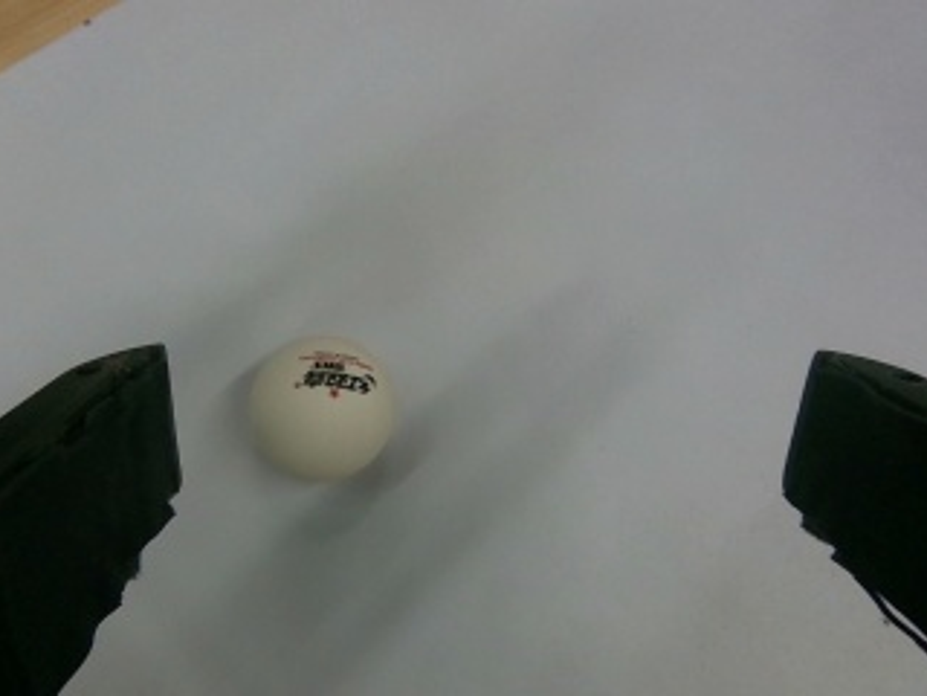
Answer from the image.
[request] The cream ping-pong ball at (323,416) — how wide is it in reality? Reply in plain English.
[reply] Probably around 1.4 in.
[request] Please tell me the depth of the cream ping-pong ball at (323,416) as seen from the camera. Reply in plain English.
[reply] Maybe 6.1 in.
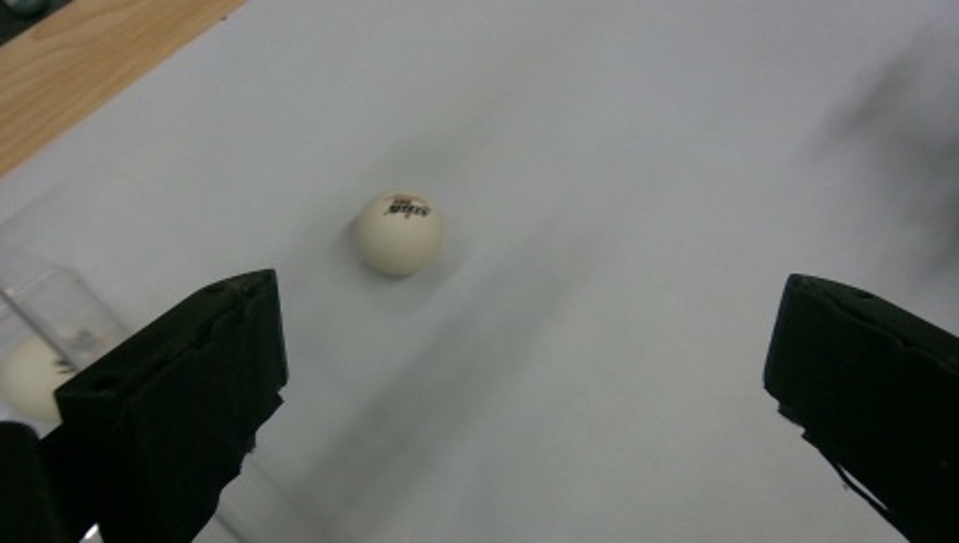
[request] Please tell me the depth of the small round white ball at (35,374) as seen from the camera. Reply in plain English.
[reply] Maybe 8.5 in.
